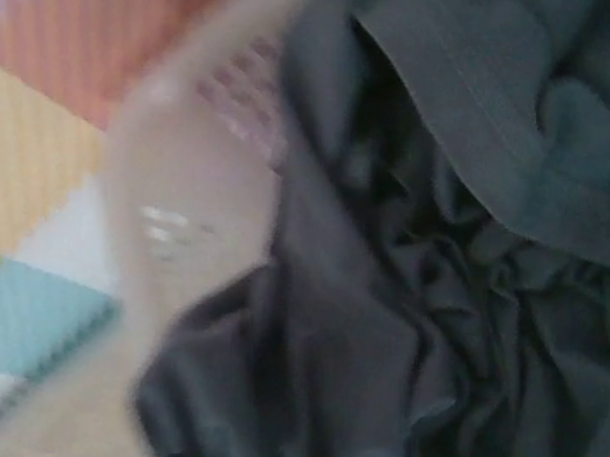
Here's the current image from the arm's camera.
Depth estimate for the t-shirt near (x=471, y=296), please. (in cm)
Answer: The t-shirt near (x=471, y=296) sits about 21.9 centimeters away.
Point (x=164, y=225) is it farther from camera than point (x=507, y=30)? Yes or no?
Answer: yes
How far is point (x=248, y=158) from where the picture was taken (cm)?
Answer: It's about 30.0 centimeters away.
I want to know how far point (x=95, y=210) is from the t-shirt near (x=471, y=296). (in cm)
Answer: The distance is about 19.2 centimeters.
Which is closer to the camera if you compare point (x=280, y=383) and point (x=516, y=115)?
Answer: Point (x=516, y=115) is nearer the lens.
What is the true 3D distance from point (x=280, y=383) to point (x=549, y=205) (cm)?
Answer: Looks like 9.7 centimeters.
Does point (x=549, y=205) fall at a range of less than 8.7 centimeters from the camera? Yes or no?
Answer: no
